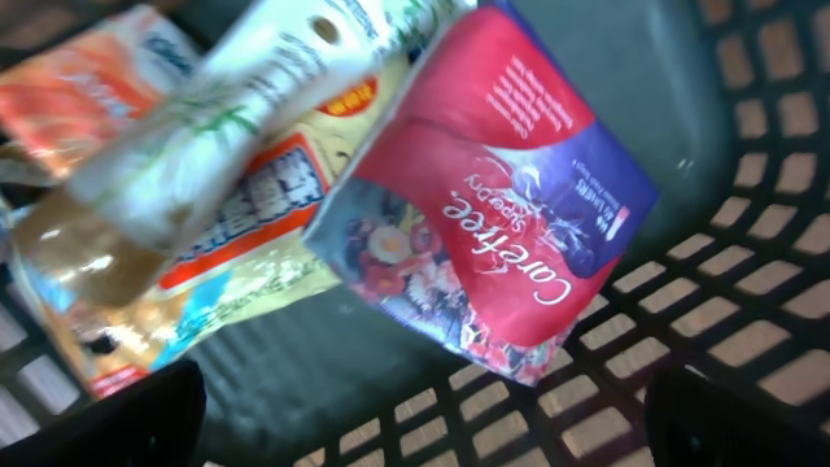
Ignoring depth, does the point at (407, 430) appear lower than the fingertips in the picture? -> Yes.
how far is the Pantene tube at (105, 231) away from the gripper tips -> 118 mm.
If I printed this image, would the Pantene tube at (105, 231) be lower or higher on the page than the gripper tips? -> Higher.
